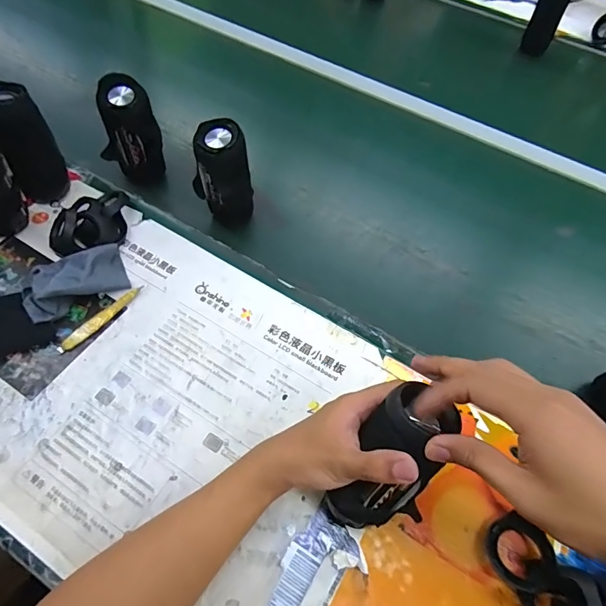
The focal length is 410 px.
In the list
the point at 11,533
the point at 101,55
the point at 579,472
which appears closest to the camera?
the point at 579,472

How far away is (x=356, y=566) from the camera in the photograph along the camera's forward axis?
0.376 m

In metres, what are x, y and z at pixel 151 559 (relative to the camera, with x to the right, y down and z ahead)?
(-0.121, 0.204, 0.320)

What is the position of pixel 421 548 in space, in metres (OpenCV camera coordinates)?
(0.117, 0.243, 0.398)

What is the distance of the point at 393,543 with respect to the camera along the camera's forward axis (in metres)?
0.398

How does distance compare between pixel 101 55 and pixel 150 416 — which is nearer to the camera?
pixel 150 416

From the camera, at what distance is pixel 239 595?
0.367 meters

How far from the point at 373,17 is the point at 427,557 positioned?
131.9 centimetres

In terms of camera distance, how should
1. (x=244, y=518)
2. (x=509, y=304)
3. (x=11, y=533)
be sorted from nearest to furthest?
1. (x=244, y=518)
2. (x=11, y=533)
3. (x=509, y=304)

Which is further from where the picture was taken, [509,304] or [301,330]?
[509,304]

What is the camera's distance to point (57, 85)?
811 mm

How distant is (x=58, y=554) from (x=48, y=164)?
489 mm

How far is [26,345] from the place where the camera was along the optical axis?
1.563 ft

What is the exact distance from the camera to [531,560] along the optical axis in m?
0.397

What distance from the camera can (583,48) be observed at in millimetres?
1071

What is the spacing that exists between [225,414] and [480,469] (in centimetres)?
27.8

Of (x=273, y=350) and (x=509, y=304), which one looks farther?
(x=509, y=304)

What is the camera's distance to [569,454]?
0.226m

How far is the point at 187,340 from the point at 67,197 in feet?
1.034

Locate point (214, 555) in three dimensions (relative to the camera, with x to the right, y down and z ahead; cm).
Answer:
(-7.4, 21.2, 33.7)

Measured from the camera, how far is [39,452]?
1.373 feet

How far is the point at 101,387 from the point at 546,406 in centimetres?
43.6

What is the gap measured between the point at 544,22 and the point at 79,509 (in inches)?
51.53
